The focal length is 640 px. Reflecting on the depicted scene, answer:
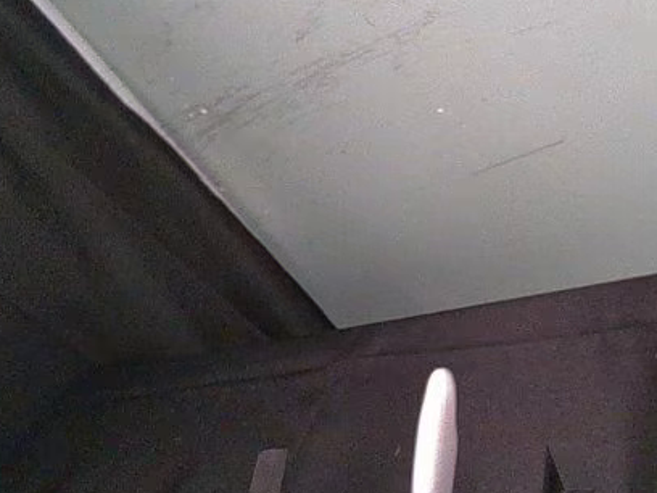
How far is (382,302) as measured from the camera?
102.1cm

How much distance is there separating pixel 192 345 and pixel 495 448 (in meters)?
0.752

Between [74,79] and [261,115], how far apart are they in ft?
0.890

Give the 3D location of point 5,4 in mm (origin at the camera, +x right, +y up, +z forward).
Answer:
(-428, 322, 861)

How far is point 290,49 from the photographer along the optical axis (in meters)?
0.763

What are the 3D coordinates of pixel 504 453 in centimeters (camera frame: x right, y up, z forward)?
(9.8, -11.5, 34.8)

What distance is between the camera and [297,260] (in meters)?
1.046

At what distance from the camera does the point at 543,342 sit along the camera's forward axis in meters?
0.386

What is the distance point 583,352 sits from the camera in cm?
36.0

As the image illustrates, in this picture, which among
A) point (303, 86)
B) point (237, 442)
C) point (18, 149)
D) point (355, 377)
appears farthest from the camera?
point (18, 149)

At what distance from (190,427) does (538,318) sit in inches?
14.03

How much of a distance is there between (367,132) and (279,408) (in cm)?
39.7

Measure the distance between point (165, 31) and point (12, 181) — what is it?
0.302 m

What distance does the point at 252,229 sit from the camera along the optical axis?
3.409 feet

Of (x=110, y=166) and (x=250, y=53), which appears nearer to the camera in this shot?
(x=250, y=53)

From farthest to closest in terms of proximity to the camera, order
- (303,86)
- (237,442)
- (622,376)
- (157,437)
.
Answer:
(303,86) → (157,437) → (237,442) → (622,376)

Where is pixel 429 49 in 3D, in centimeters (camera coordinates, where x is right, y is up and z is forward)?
(11.0, 21.6, 68.3)

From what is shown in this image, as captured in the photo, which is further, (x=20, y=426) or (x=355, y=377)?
(x=20, y=426)

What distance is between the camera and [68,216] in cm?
94.0

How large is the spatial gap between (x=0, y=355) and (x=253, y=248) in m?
0.382

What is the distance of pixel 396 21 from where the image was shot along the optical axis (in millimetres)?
677

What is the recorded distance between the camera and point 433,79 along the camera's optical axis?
705 mm

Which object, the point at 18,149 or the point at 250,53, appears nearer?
the point at 250,53
